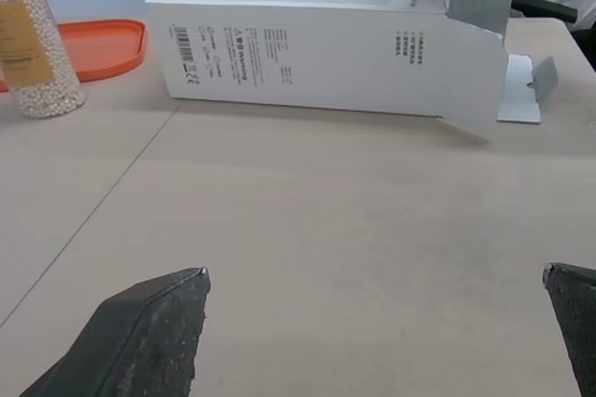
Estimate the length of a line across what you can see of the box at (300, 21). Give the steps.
Real size ≈ 29.1 cm
Endpoints: (147, 2), (503, 47)
Size in pixels = √((503 - 147)² + (47 - 2)²) = 359 px
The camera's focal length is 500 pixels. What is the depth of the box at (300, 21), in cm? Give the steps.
Distance from the camera = focal length × real size / size in pixels = 500 × 29.1 / 359 = 40.5 cm
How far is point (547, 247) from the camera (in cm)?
29.5
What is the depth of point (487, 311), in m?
0.257
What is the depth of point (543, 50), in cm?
55.2
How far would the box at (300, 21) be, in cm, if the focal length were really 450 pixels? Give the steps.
Distance from the camera = focal length × real size / size in pixels = 450 × 29.1 / 359 = 36.5 cm
